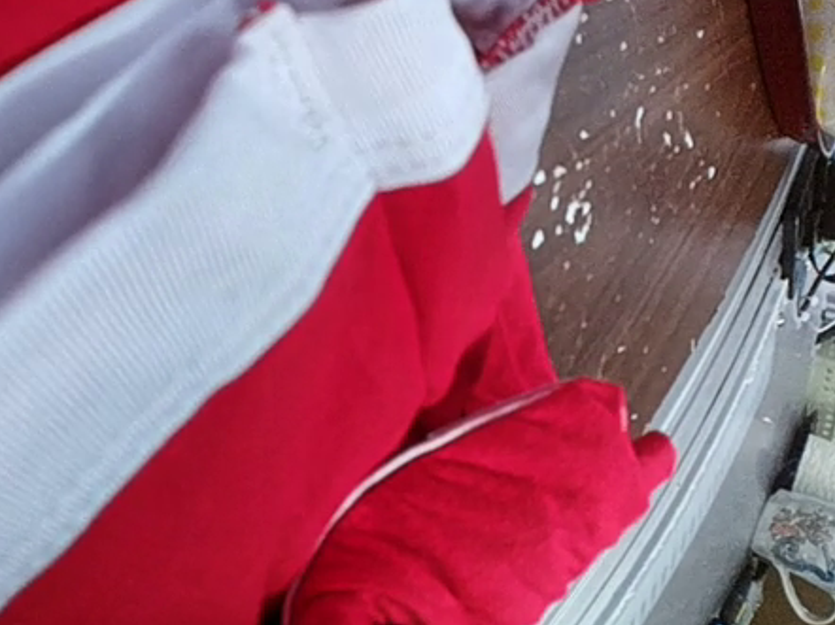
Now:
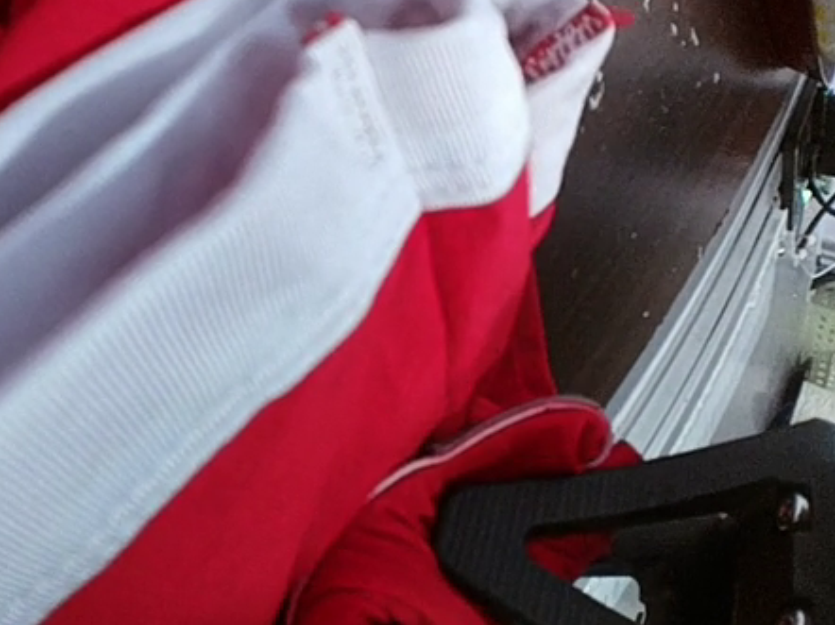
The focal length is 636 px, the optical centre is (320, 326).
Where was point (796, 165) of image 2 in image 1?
[796, 234]
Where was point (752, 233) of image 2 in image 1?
[754, 302]
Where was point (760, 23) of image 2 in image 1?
[759, 102]
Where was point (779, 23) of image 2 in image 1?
[778, 100]
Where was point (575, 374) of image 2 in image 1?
hidden
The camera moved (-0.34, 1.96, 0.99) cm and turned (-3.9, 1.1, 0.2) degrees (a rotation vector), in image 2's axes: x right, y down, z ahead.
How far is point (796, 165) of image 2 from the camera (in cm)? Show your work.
Match in image 1: (796, 234)
Lens distortion: too large to triangulate
Estimated depth ≈ 31.6 cm
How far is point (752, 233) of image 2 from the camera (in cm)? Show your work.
Match in image 1: (754, 302)
Lens distortion: too large to triangulate
Estimated depth ≈ 28.3 cm
